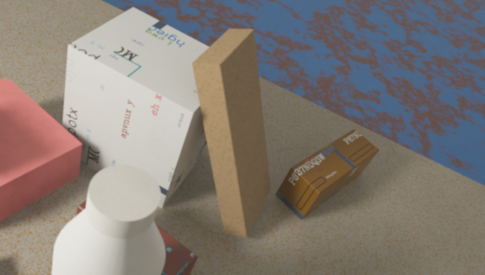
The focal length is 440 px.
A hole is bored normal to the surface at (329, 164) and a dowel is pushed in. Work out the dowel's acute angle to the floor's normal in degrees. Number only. 0
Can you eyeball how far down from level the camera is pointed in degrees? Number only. 40
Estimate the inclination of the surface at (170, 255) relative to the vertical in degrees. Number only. 90
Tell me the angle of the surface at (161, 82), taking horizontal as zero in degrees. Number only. 0
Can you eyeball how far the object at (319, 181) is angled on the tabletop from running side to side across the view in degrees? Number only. 45
